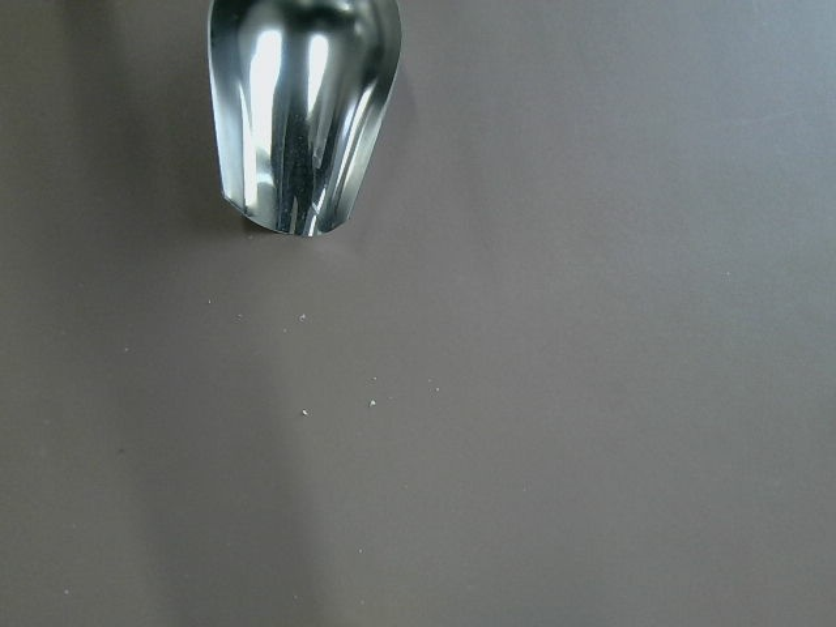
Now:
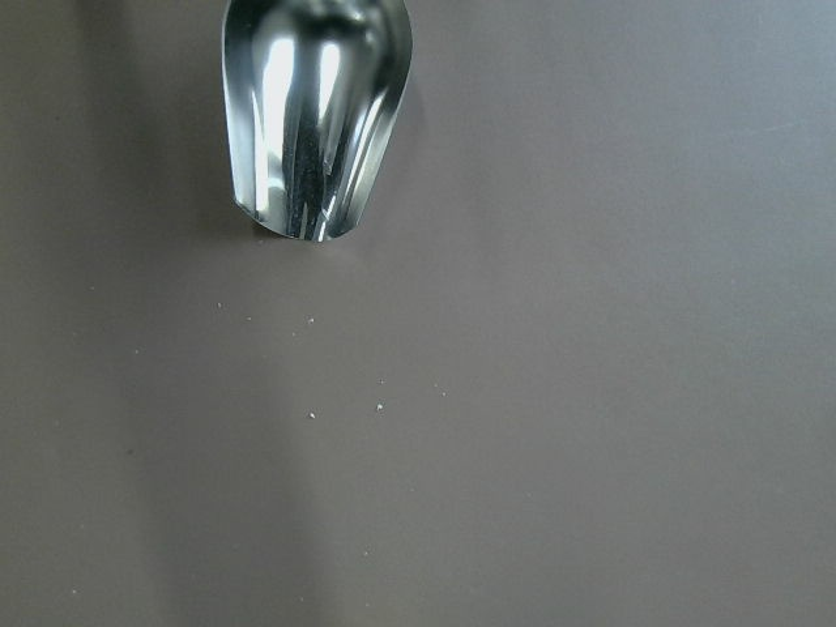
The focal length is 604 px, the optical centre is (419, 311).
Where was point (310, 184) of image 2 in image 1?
[300, 179]
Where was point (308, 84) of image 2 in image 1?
[297, 77]
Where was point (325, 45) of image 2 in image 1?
[314, 36]
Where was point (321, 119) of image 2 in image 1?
[310, 112]
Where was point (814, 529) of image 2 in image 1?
[812, 522]
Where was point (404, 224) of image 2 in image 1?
[395, 218]
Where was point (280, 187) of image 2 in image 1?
[269, 182]
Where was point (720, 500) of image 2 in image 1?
[717, 494]
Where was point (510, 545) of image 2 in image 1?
[505, 541]
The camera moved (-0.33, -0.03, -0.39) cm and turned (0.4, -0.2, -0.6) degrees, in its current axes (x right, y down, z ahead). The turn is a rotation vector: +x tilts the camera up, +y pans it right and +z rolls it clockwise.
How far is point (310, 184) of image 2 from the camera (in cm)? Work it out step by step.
Same point in image 1: (300, 179)
Lens distortion: small
Corrected for the turn = (300, 179) rotated by (-0.4, 0.2, 0.6) degrees = (304, 182)
Shift in x = 304 - 310 = -6 px, too small to triangulate
Depth by eye ≈ 32.8 cm
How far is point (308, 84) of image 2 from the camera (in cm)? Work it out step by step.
Same point in image 1: (297, 77)
Lens distortion: small
Corrected for the turn = (297, 77) rotated by (-0.4, 0.2, 0.6) degrees = (302, 81)
Shift in x = 302 - 308 = -6 px, too small to triangulate
Depth by eye ≈ 31.9 cm
